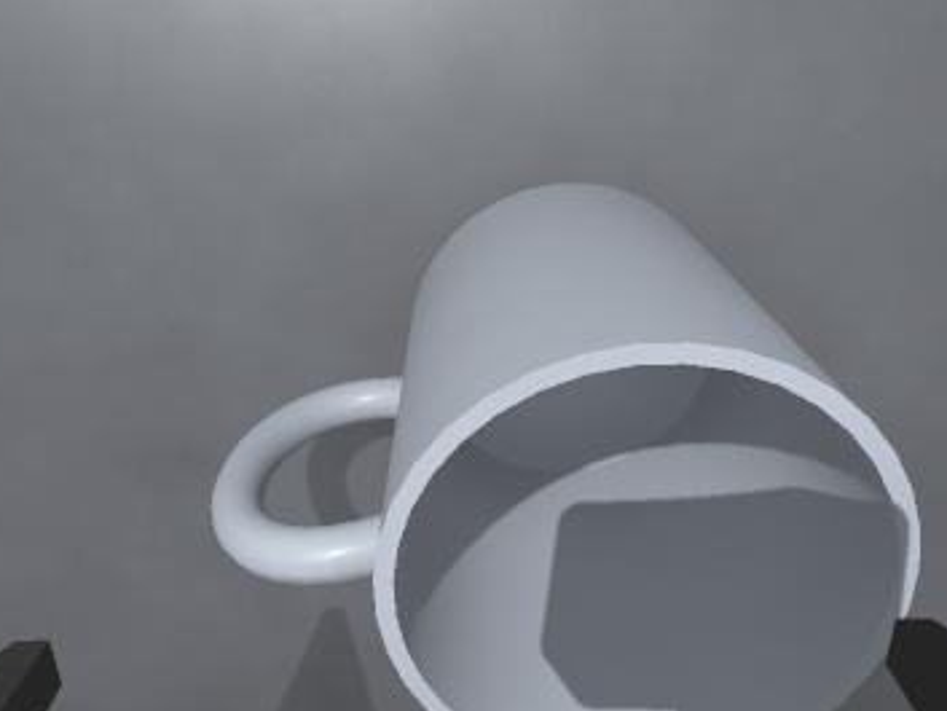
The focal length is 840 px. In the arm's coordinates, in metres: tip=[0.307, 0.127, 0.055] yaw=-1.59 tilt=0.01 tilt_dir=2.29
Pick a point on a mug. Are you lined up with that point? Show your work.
Mug: pixel (604, 503)
Where the gripper would land: (465, 321)
Gap right in the picture ≈ 0.034 m
Gap up in the picture ≈ -0.043 m
Picture right, in the arm's axes = (cos(yaw), sin(yaw)) = (cos(-1.59), sin(-1.59)) = (-0.019, -1.000)
Picture up, in the arm's axes = (-sin(yaw), cos(yaw)) = (1.000, -0.019)
Move = gap right × picture right + gap up × picture up = 0.034 × (-0.019, -1.000) + (-0.043) × (1.000, -0.019) = (-0.044, -0.033) m
Goal = tip + move = (0.307, 0.127) + (-0.044, -0.033) = (0.263, 0.094) m
Distance to move = √((-0.044)² + (-0.033)²) = 0.055 m
Lined up (within 0.02 m)? 0.055 ≥ 0.02, so no
